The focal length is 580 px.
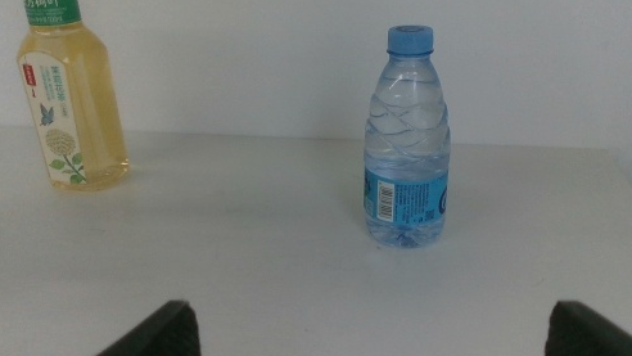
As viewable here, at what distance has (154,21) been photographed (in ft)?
2.067

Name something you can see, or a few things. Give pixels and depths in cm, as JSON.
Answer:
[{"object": "white table", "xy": [294, 275], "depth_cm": 42.1}]

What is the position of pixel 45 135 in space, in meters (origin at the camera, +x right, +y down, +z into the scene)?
(-0.238, -0.037, 0.529)

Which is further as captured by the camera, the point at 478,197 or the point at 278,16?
the point at 278,16

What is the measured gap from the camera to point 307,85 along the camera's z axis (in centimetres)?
63.5

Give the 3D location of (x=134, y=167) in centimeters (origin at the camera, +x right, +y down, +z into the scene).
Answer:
(-18.5, -1.0, 60.5)

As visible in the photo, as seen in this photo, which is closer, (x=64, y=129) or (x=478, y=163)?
(x=64, y=129)

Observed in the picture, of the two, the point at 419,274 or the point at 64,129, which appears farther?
the point at 64,129

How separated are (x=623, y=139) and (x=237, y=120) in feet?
1.382

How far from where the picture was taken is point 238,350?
13.89 inches

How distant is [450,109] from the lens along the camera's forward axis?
0.620m

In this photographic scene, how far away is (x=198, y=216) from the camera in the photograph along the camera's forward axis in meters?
0.506

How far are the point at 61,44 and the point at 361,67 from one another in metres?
0.285

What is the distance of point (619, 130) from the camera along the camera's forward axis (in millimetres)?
600

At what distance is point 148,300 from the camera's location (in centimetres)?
40.2

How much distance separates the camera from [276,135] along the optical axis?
669mm

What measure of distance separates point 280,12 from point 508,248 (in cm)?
33.1

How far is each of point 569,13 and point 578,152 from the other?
5.73 inches
